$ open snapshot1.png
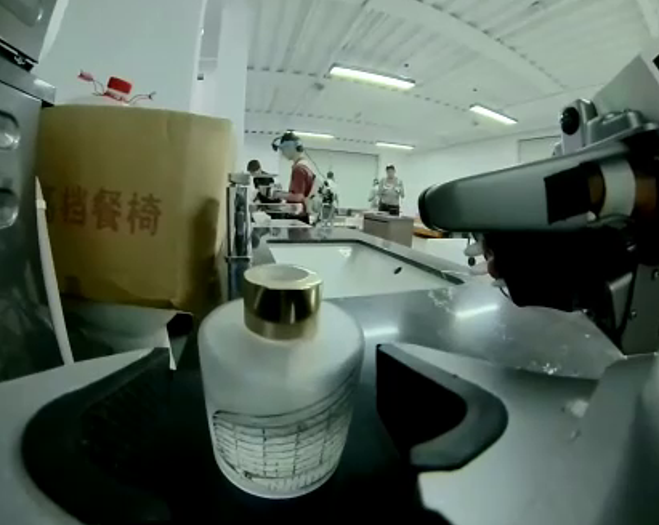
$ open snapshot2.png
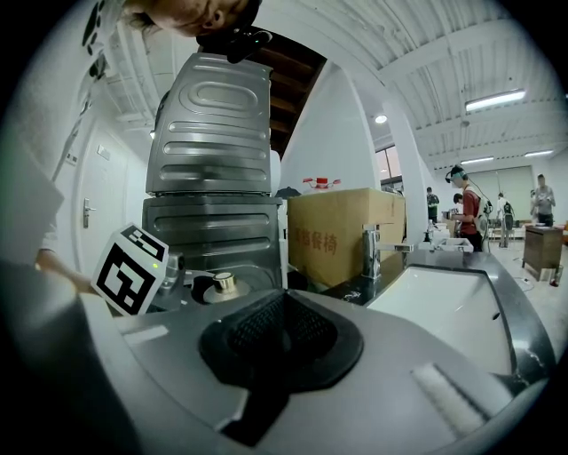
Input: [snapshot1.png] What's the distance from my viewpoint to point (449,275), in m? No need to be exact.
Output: 0.46
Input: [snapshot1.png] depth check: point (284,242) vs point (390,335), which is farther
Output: point (284,242)
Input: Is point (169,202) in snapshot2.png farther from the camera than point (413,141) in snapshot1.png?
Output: No.
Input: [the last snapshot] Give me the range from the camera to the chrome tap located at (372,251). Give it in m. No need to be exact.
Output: 0.36
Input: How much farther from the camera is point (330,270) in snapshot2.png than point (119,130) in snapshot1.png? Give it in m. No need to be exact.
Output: 0.25
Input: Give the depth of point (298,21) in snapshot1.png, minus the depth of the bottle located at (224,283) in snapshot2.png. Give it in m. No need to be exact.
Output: 1.62
